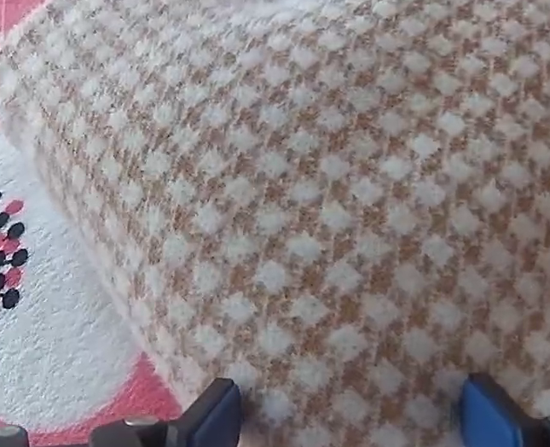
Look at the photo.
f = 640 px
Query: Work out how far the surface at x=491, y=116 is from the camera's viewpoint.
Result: The camera is 0.175 metres from the surface at x=491, y=116.
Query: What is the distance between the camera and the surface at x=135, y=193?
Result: 0.186 metres or so.
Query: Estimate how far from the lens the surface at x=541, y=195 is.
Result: About 0.164 metres.
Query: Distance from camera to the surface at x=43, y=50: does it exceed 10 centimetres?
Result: Yes
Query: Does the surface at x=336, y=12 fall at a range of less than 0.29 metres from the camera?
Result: Yes
